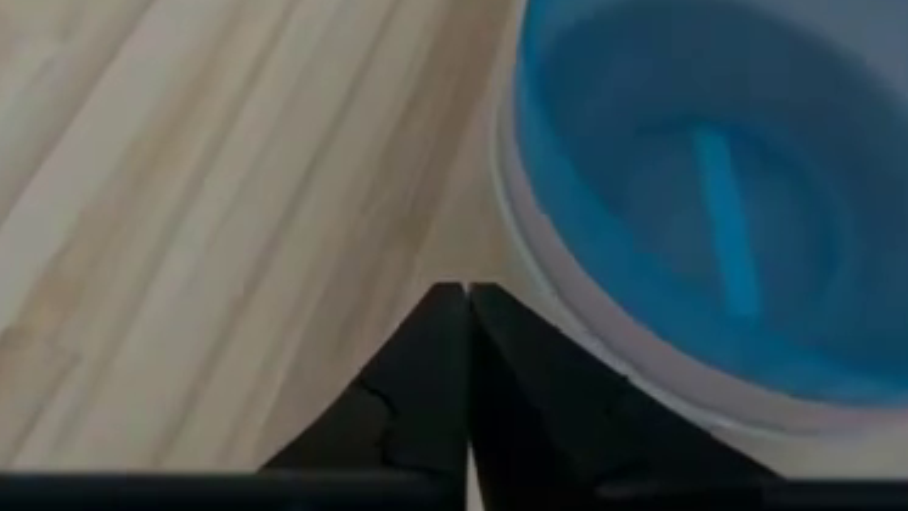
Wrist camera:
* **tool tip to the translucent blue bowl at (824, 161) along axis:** 0.180 metres
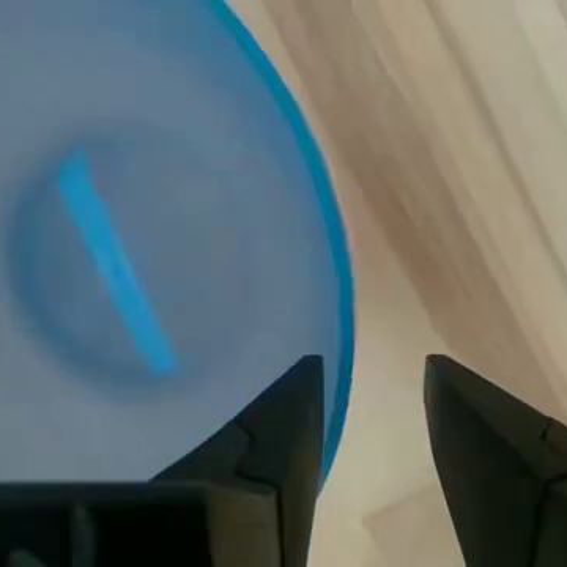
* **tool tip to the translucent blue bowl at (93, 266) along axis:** 0.087 metres
